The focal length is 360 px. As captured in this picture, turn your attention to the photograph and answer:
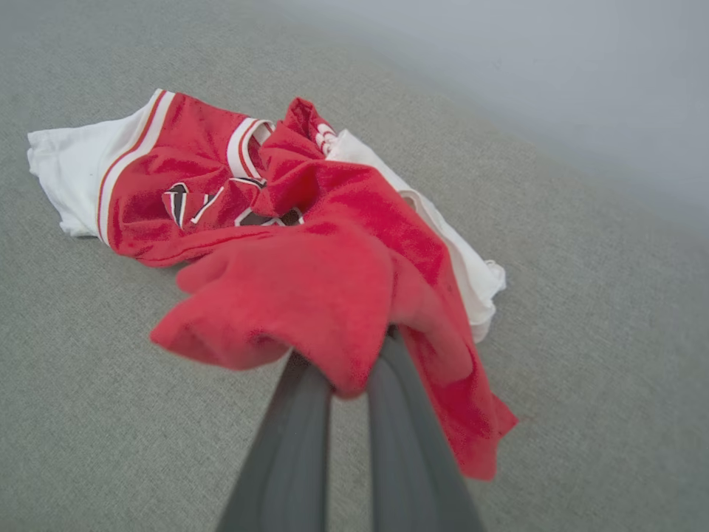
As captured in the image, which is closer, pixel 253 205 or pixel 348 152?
pixel 348 152

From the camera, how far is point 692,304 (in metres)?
0.263

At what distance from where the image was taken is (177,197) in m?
0.241

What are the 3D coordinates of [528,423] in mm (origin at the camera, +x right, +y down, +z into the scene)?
(108, 97, 223)

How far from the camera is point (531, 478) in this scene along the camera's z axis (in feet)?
0.694

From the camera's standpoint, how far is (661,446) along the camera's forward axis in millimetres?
221

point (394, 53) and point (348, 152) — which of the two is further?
point (394, 53)

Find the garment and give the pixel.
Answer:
(318, 273)

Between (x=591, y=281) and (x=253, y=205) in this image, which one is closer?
(x=253, y=205)

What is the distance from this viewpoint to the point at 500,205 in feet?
0.955

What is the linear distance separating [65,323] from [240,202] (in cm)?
15.3

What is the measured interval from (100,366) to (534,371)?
0.288 metres

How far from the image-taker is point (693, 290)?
0.270m

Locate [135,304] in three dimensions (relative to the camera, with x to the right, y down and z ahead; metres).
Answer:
(-0.155, 0.027, 0.249)

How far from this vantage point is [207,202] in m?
0.242

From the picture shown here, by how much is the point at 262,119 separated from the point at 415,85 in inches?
6.67

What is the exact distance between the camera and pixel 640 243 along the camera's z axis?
0.286m

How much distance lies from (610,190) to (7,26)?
0.683 meters
